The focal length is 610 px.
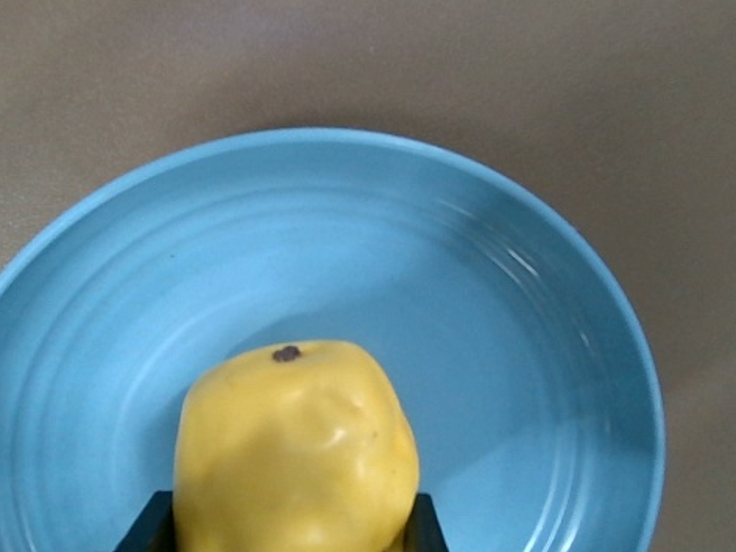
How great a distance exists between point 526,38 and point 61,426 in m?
0.17

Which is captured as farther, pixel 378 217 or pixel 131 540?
pixel 378 217

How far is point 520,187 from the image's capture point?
153mm

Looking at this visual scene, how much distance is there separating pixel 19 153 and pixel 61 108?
0.054ft

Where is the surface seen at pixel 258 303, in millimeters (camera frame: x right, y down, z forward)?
(-31, 8, 166)

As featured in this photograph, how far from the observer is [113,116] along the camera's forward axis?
157 millimetres

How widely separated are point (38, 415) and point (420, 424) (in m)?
0.11

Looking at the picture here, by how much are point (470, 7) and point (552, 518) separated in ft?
0.50

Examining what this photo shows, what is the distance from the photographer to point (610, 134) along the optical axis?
0.18 metres

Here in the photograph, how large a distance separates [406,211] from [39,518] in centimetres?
13.3

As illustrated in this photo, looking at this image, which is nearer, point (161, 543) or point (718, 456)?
point (161, 543)

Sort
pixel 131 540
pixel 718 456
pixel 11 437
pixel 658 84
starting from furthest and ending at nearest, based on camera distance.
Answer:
pixel 718 456 > pixel 658 84 > pixel 11 437 > pixel 131 540

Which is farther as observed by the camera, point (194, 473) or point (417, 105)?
point (417, 105)

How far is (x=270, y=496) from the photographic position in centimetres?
12.9

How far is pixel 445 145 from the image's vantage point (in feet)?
0.56

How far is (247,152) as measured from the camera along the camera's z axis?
146 mm

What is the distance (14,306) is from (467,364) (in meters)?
0.12

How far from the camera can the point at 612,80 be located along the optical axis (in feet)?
0.58

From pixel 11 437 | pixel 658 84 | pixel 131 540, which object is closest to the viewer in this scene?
pixel 131 540

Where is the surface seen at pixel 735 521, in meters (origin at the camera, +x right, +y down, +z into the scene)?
(0.125, 0.084, 0.207)

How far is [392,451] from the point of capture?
0.14 metres

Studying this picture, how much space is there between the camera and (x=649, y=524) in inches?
7.06

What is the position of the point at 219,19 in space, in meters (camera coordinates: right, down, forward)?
(-0.039, -0.067, 0.158)
